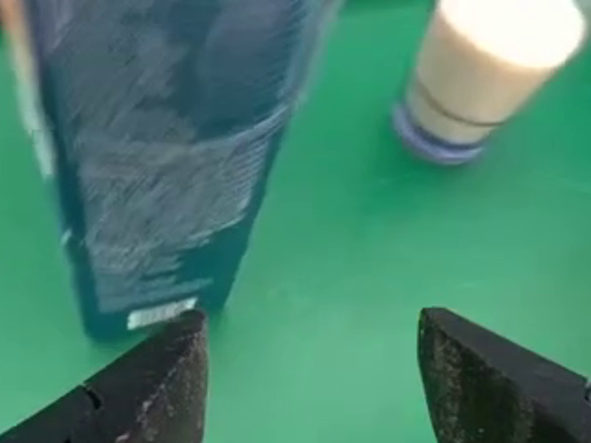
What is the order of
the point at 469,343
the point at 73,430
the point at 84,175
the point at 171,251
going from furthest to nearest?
the point at 171,251
the point at 84,175
the point at 469,343
the point at 73,430

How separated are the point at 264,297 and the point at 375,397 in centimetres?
7.4

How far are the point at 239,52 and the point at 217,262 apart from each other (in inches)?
4.34

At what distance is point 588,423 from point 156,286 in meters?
0.19

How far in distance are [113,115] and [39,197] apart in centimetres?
18.9

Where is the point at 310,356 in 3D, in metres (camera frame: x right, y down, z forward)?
(0.007, 0.067, 0.297)

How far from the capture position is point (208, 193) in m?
0.19

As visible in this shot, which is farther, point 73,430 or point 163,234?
point 163,234

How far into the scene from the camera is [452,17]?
0.28 meters

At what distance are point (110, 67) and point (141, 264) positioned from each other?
9.5 centimetres

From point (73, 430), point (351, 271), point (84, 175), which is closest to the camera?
point (73, 430)

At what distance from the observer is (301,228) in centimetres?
33.1

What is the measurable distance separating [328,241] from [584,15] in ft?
0.52

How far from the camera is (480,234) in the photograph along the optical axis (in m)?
0.35

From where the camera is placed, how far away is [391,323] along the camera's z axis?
1.035 feet

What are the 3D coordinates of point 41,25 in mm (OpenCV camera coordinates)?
(-53, -41, 121)

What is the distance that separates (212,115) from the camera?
155 mm

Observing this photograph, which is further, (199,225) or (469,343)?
(199,225)

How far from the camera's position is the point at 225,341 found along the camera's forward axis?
29.2cm

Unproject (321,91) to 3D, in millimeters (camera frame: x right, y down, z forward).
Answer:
(15, -81, 381)

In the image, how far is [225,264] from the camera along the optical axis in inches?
9.42

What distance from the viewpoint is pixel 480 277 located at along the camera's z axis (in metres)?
0.34
